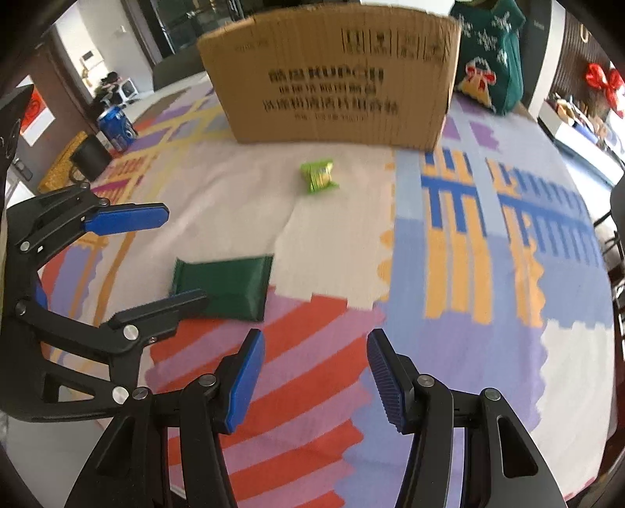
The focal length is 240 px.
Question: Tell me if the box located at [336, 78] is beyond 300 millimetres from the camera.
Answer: no

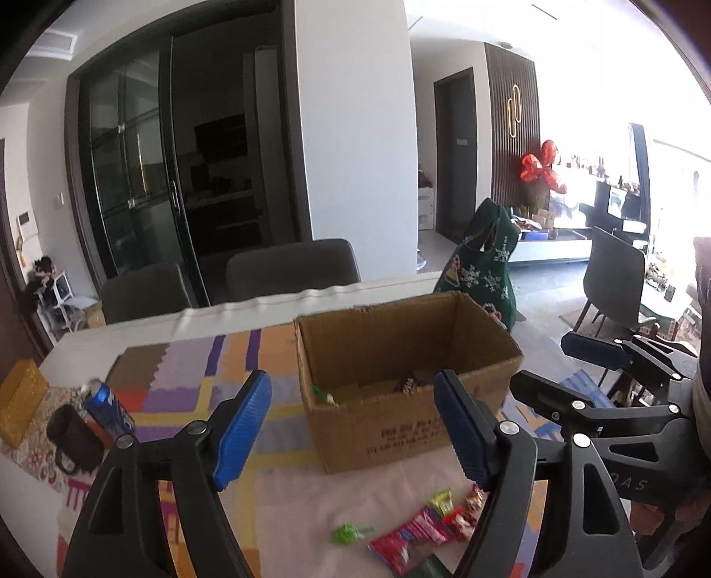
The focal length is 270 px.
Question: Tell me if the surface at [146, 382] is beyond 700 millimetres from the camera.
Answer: no

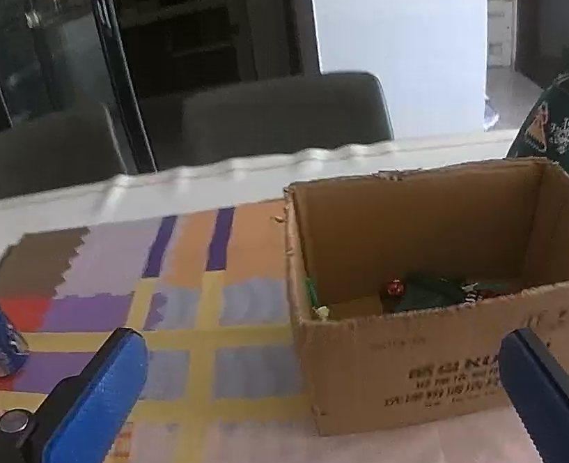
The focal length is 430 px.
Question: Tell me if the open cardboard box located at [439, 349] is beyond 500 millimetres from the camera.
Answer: no

